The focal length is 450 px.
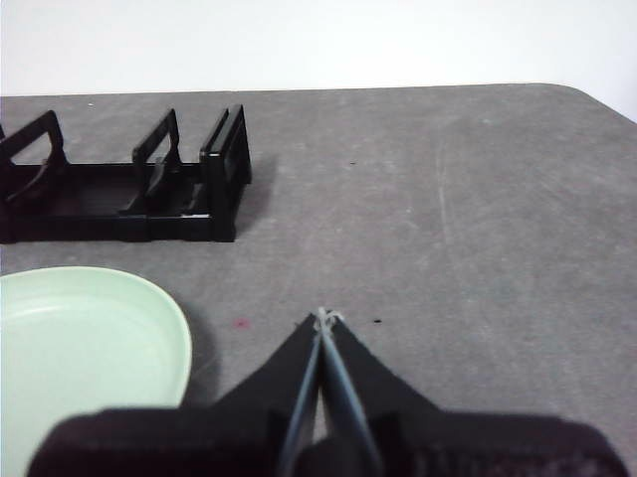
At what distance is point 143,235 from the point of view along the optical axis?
367mm

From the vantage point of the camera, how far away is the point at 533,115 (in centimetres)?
60.3

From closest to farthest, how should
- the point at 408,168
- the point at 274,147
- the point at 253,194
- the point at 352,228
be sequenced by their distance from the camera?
1. the point at 352,228
2. the point at 253,194
3. the point at 408,168
4. the point at 274,147

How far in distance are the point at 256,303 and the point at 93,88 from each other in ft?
1.90

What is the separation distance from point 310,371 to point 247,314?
0.21 metres

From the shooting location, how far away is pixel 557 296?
12.14 inches

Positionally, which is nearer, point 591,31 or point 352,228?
point 352,228

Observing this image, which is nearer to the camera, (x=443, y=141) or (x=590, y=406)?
(x=590, y=406)

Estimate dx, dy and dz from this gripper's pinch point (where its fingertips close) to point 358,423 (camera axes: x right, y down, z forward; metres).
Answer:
(0.006, 0.007, -0.054)

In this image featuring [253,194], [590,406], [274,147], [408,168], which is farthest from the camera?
[274,147]

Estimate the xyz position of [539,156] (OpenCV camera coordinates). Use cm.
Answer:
(23.4, -8.9, 49.6)

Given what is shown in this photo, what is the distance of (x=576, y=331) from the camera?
28.2cm

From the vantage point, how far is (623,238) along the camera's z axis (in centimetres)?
36.5

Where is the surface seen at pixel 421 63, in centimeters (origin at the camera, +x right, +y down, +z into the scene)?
(14.8, -27.1, 70.0)

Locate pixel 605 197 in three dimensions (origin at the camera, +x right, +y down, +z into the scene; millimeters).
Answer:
(260, -37, 419)

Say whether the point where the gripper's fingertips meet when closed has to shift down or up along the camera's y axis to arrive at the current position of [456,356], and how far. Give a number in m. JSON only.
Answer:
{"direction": "down", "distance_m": 0.045}

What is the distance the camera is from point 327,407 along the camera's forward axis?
0.11 meters

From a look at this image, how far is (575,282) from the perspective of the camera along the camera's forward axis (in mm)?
320

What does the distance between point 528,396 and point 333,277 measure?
0.476 feet

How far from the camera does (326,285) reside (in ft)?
1.05

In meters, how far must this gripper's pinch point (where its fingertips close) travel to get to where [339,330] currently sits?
0.02

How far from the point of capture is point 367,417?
7.6 cm

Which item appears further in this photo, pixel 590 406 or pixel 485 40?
pixel 485 40

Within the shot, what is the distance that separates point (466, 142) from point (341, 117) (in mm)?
173

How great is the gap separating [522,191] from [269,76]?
44.0 cm

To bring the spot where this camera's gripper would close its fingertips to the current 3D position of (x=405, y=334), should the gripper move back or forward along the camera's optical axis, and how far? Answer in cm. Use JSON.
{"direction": "forward", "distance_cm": 14.8}

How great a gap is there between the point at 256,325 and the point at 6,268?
20.8 cm
